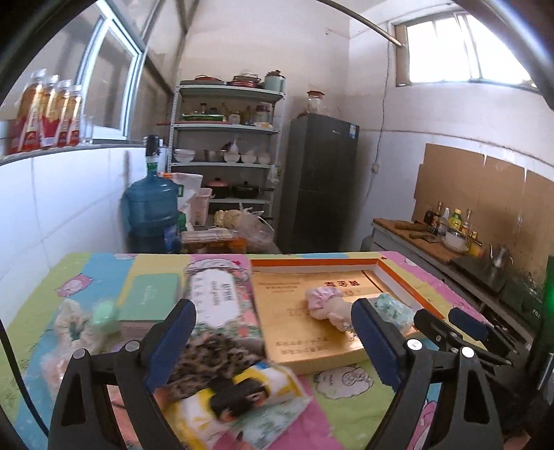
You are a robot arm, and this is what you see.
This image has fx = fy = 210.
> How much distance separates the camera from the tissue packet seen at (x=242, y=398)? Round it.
Its depth is about 5 inches.
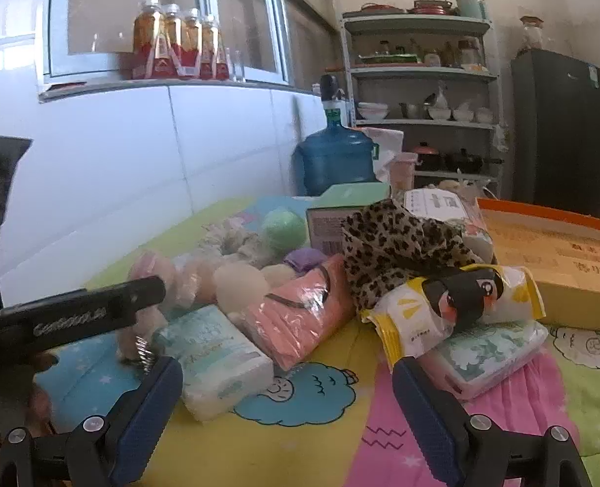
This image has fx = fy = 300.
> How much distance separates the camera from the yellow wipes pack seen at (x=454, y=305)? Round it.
Its depth is about 5 inches.
